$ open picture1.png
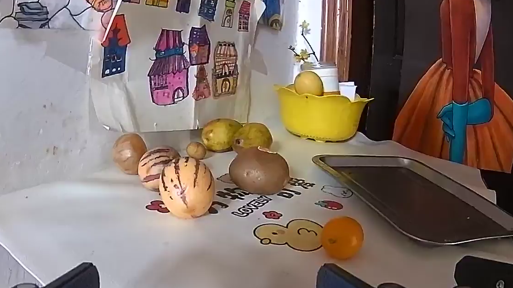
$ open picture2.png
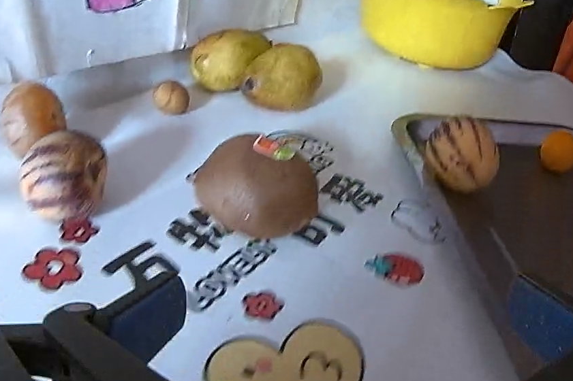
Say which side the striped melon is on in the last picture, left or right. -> right
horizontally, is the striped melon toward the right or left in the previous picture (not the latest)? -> left
